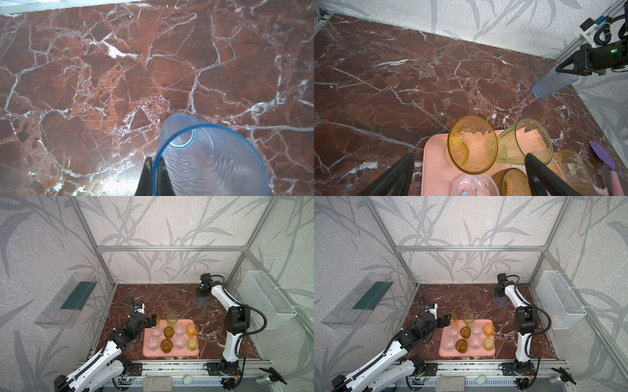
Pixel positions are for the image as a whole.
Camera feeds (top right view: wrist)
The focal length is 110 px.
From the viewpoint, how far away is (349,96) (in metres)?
0.280

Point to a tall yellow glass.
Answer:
[471,144]

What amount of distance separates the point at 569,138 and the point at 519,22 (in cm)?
52.8

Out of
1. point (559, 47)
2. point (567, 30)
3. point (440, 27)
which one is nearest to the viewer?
point (440, 27)

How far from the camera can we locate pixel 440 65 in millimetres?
415

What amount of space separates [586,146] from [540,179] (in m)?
0.570

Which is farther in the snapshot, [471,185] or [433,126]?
[433,126]

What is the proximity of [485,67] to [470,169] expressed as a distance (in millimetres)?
397

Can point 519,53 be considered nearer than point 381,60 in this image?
No

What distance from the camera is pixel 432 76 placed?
38.4 cm

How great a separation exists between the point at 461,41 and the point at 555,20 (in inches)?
19.23

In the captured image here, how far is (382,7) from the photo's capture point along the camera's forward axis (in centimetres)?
42.6

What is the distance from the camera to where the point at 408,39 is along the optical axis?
432mm

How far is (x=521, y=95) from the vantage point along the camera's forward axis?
471 millimetres

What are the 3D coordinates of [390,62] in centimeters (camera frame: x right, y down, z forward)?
(-26.1, -10.8, 36.2)

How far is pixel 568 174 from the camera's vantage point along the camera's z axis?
27.6 cm

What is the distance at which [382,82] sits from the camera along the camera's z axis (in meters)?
0.322

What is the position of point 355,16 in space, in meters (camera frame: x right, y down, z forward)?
(-0.452, -0.298, 0.431)
